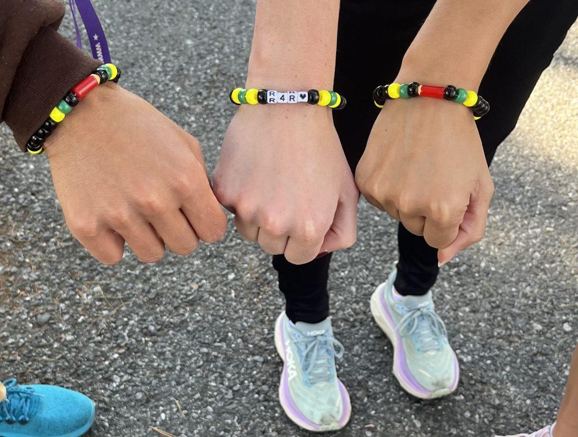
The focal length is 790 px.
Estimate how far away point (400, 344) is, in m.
1.35
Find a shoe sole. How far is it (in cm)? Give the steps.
Pixel: (291, 404)
Edges: (275, 322), (329, 430)
Size in pixels = √((329 − 275)² + (430 − 322)²) = 121 px
Real size ≈ 19.8 cm
Distance = focal length × real size / size in pixels = 790 × 19.8 / 121 = 129.3 cm
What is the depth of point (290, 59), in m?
0.85
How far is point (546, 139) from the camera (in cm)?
178.8
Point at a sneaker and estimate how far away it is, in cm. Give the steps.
Pixel: (416, 341)
Edges: (386, 281), (442, 395)
Size in pixels = √((442 − 386)² + (395 − 281)²) = 127 px
Real size ≈ 21.3 cm
Distance = focal length × real size / size in pixels = 790 × 21.3 / 127 = 132.5 cm
